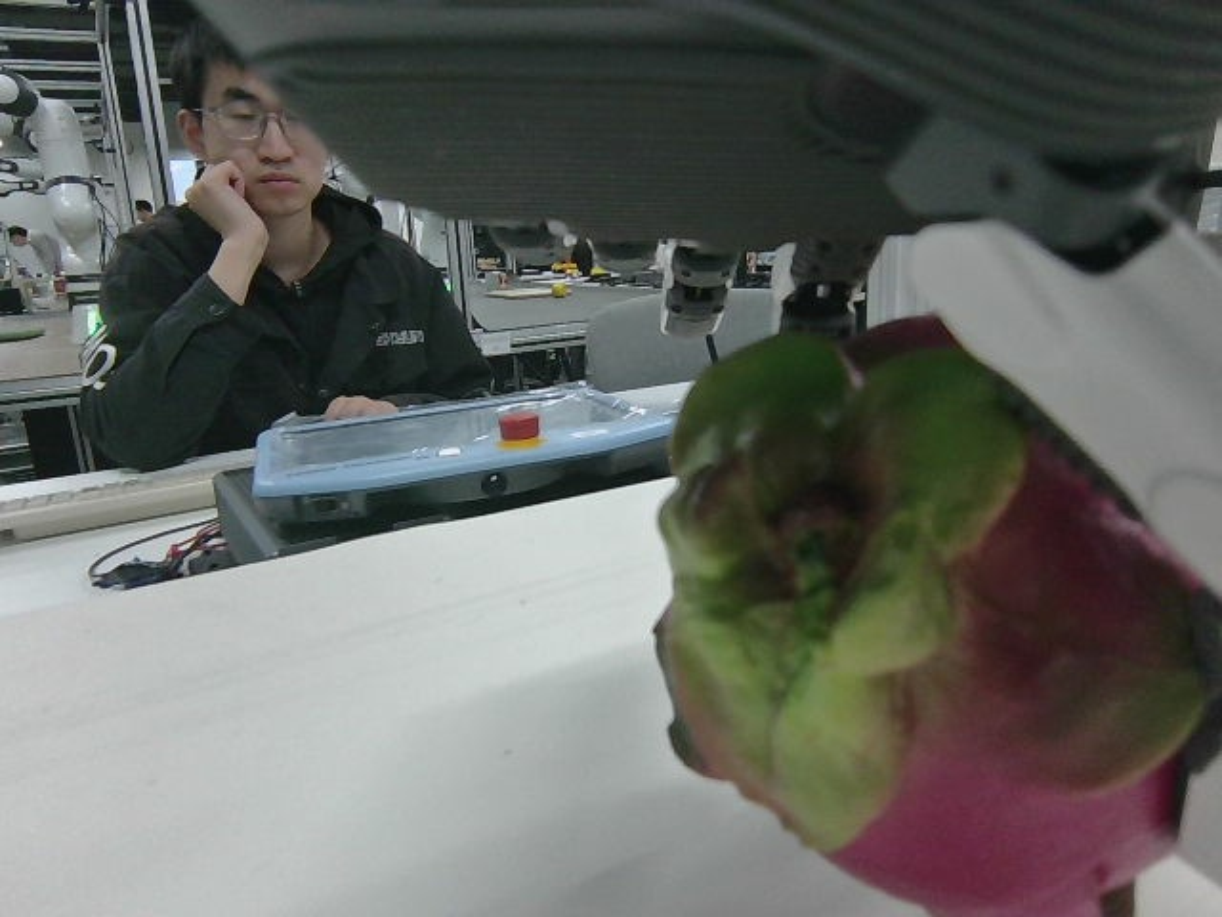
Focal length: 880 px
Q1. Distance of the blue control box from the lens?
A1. Approx. 24.2in.

